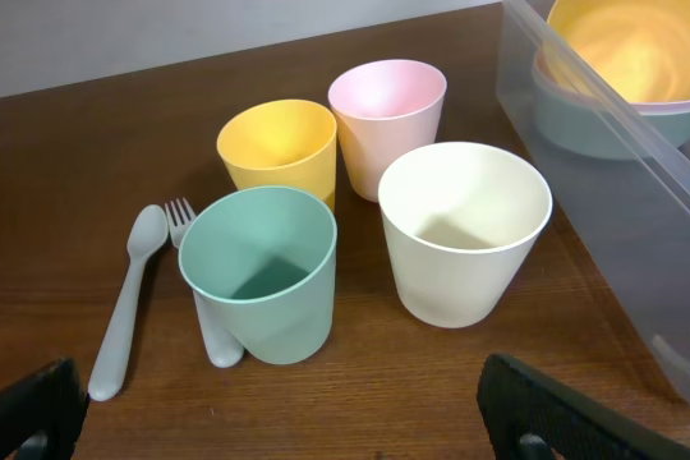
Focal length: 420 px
If I put my fingers on the right side of the pink cup near (385,95), from the camera's view, are they between the pink cup near (385,95) and the green cup near (257,248)?
No

If the yellow cup near (277,138) and the pink cup near (385,95) traded places in a tray, with the pink cup near (385,95) moving to where the yellow cup near (277,138) is, which way in the image would the pink cup near (385,95) move, left or right?
Left

